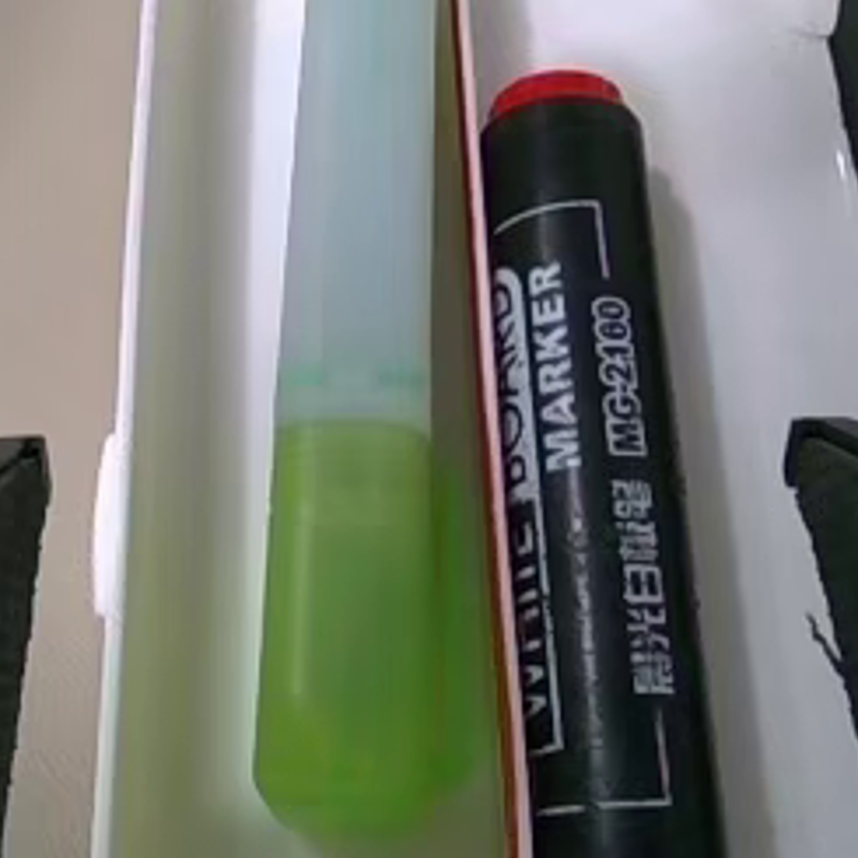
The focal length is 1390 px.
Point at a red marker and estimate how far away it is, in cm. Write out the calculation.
Pixel: (604, 569)
Endpoints: (519, 647), (697, 630)
Span in the image = √((697 − 519)² + (647 − 630)²) = 179 px
Real span ≈ 1.6 cm
Depth = focal length × real span ÷ span in the image = 1390 × 1.6 ÷ 179 = 12.4 cm
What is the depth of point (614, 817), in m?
0.118
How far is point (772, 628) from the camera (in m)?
0.138
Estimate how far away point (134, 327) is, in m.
0.144
